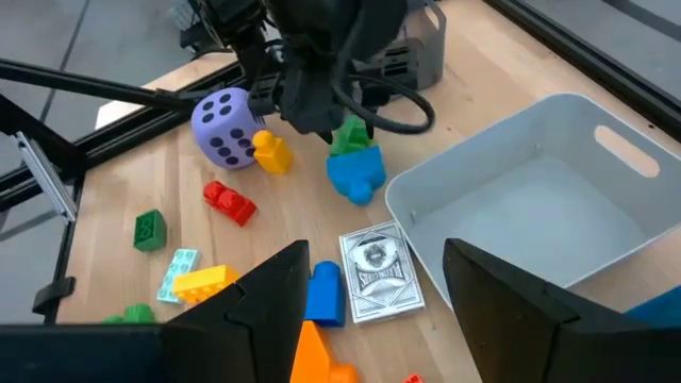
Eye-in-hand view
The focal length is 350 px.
<question>Tapping the yellow brick at (197,285) on its right edge sends it which way, toward the centre or away from the centre of the image?</question>
<answer>Away from the centre.</answer>
<question>If the right half of the photo were blacked out, could you still see the grey bin at (528,192)?</question>
<answer>No.</answer>
<question>Which object has less sideways clearance from the picture's left border, the yellow brick at (197,285) or the blue plastic brick at (355,170)?</question>
<answer>The yellow brick.</answer>
